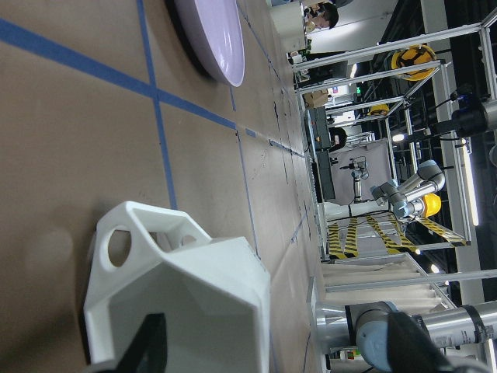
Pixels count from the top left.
Should the end effector go left or right so it's aligned with the pale lavender plate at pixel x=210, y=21?
(A) left
(B) right
(A) left
From the gripper's perspective, how far above or below its aim is the pale lavender plate?
(A) down: 22.5 centimeters
(B) up: 22.5 centimeters
(B) up: 22.5 centimeters
How far is the pale lavender plate from where the picture was taken?
(A) 42.4 centimeters
(B) 12.9 centimeters
(C) 23.4 centimeters
(A) 42.4 centimeters
